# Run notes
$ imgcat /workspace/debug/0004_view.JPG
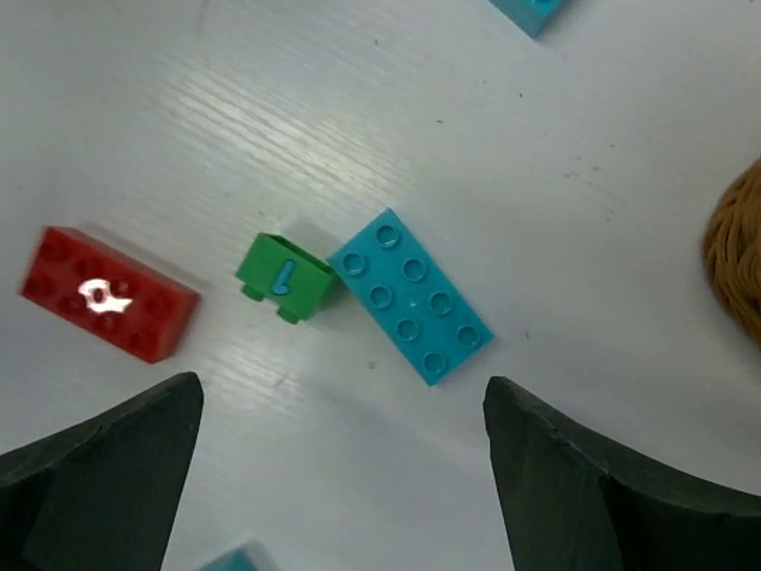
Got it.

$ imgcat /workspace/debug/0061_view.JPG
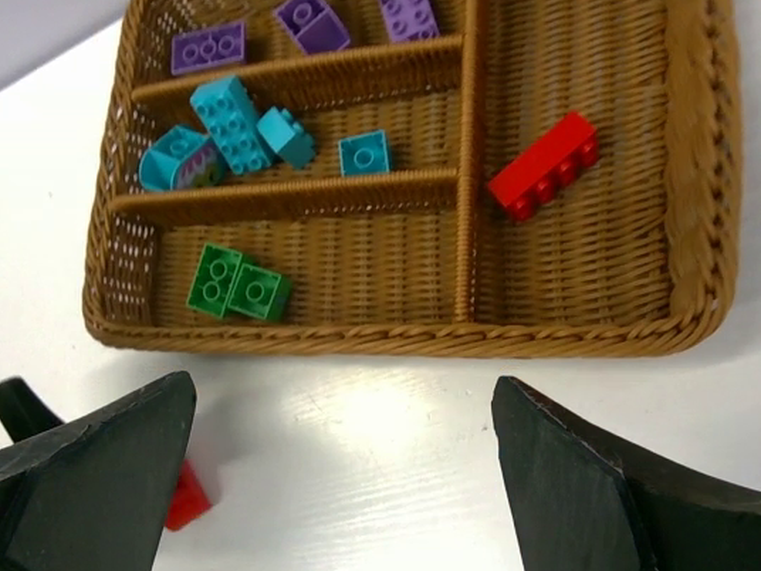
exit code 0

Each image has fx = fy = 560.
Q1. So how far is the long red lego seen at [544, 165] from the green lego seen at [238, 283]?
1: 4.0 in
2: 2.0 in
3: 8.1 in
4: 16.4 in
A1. 3: 8.1 in

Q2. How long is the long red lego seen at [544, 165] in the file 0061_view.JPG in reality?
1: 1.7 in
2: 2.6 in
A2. 2: 2.6 in

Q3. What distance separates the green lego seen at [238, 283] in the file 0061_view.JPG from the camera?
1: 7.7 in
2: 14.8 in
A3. 2: 14.8 in

